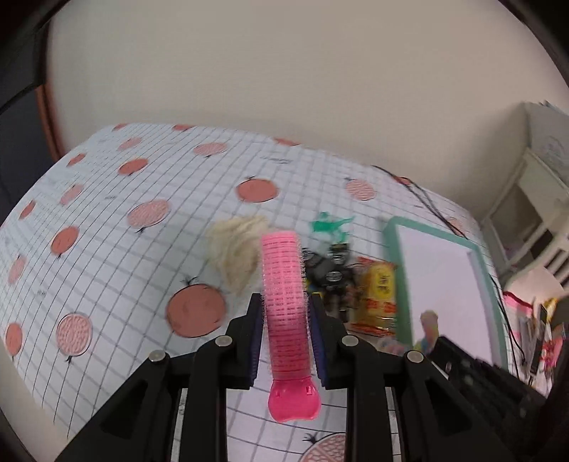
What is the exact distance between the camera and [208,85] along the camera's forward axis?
43.1 cm

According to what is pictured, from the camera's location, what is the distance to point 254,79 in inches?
16.39

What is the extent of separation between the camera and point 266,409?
162 millimetres

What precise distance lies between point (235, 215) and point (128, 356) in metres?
0.23

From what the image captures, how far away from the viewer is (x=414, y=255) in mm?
321

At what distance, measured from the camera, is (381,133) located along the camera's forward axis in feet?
1.50

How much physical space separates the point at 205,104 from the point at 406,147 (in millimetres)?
543

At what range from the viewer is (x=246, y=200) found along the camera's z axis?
1.080 ft

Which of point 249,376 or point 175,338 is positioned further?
point 175,338

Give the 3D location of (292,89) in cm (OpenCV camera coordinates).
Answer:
(2.3, -37.1, 43.5)

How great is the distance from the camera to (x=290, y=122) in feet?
1.61

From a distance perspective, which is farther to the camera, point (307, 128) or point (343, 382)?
point (307, 128)

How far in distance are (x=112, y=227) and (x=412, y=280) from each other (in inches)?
18.05

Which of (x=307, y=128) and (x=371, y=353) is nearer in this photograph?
(x=371, y=353)

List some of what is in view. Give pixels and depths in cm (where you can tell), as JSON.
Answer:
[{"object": "tablecloth", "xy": [107, 199], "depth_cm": 27.9}, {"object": "pink hair roller", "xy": [285, 309], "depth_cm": 11.2}, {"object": "yellow snack packet", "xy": [379, 291]}, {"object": "cream cloth", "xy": [237, 251]}, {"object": "green-rimmed tray", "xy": [393, 256]}, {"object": "black toy car", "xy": [329, 272]}]

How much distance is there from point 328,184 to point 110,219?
1.277 ft

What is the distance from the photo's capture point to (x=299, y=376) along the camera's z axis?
0.328 ft

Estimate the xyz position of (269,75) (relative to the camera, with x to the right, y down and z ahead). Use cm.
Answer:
(-3.3, -40.2, 41.2)
